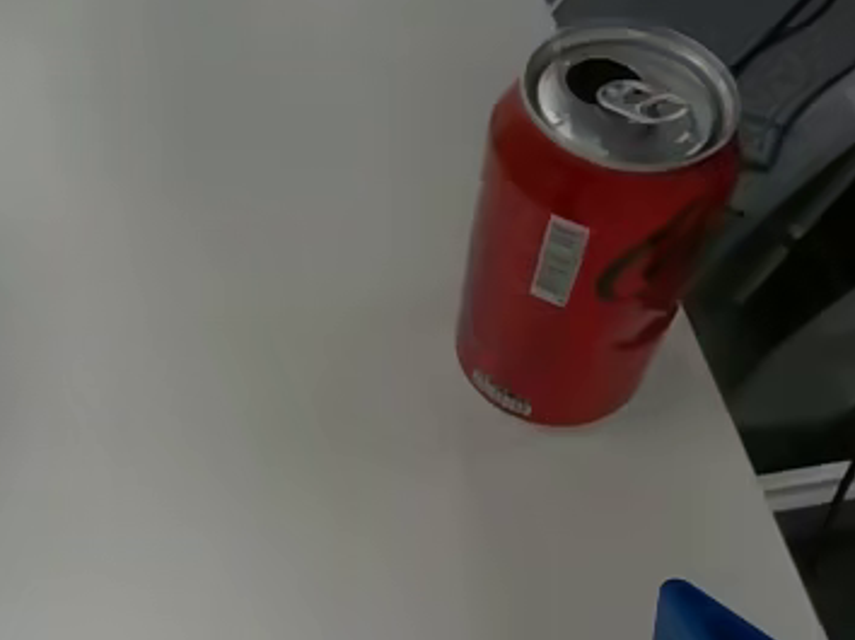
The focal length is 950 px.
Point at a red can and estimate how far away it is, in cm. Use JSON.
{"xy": [595, 194], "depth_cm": 22.8}
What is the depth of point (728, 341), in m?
0.704
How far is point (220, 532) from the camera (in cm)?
30.6
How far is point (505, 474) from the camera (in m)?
0.313
